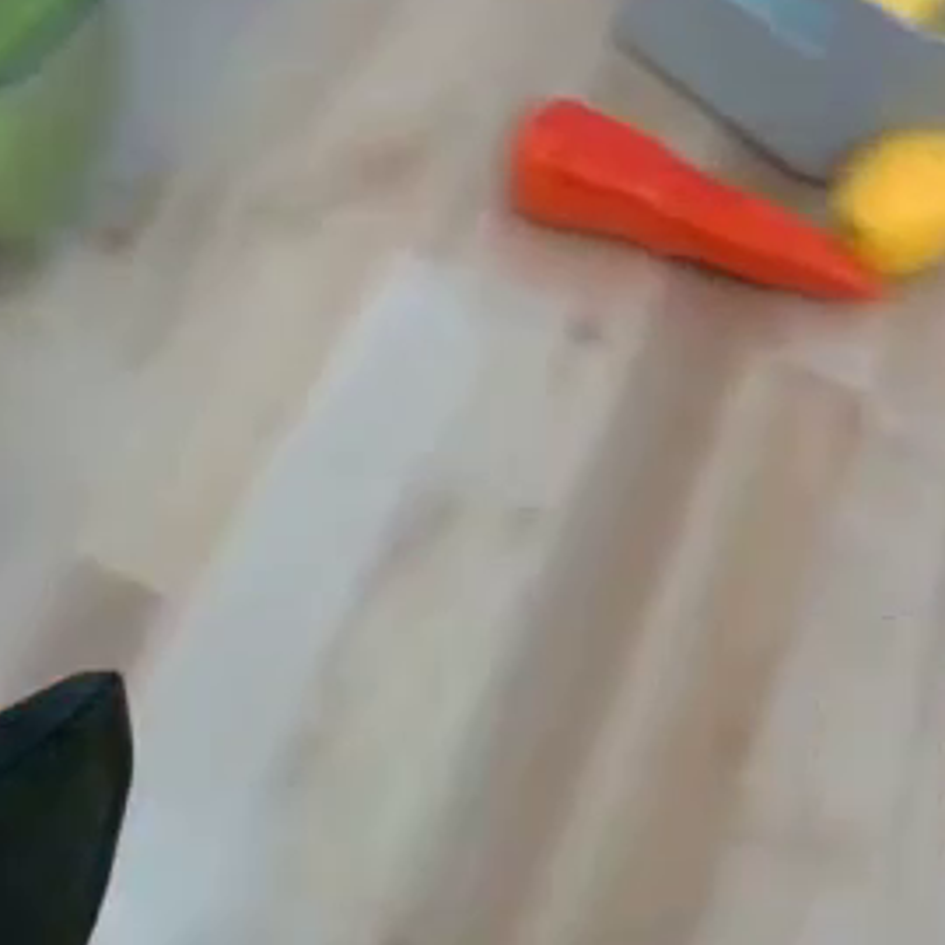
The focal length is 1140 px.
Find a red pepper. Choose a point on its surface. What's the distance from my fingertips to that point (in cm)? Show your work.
Where the fingertips would meet: pixel (550, 731), depth ≈ 11.0 cm
Red pepper: pixel (600, 183), depth ≈ 38.2 cm
Forward = object depth - fingertip depth = 38.2 - 11.0 = 27.2 cm
Right of the fingertips ≈ 4.2 cm
Down from the fingertips ≈ -13.7 cm
Total distance = √(forward² + right² + down²) = √(27.2² + 4.2² + (-13.7)²) = 30.7 cm
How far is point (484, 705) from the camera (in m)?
0.335
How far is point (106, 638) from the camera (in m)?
0.323
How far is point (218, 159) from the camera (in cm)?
39.7
